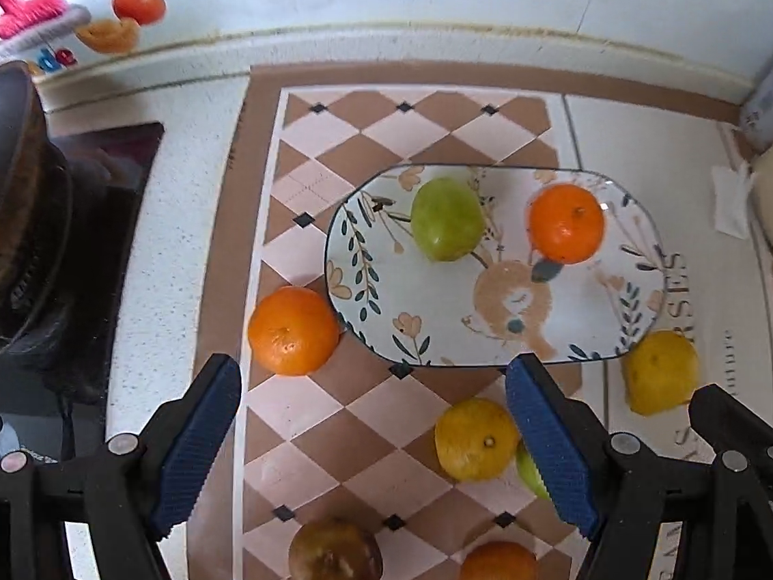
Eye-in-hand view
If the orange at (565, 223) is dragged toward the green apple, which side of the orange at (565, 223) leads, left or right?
left
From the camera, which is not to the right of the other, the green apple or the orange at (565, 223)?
the green apple
